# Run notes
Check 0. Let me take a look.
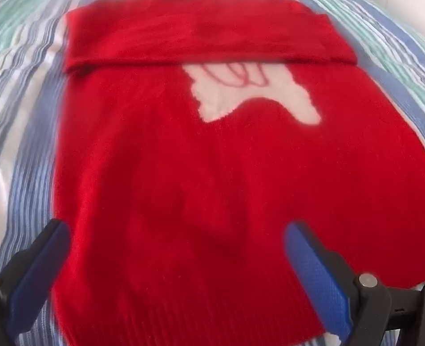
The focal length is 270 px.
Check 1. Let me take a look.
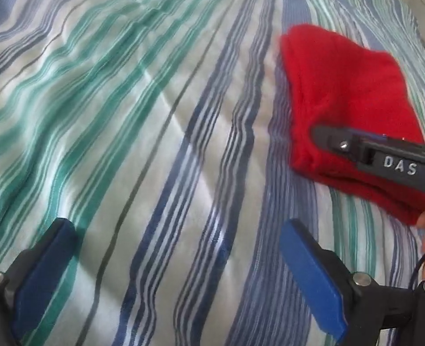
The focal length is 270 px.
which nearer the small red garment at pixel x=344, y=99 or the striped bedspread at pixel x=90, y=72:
striped bedspread
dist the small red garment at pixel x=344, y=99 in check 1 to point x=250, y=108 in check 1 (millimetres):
112
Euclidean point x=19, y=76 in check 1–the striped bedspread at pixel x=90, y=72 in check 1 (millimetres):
53
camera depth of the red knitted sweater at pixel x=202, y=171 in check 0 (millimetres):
183
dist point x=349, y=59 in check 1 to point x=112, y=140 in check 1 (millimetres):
286
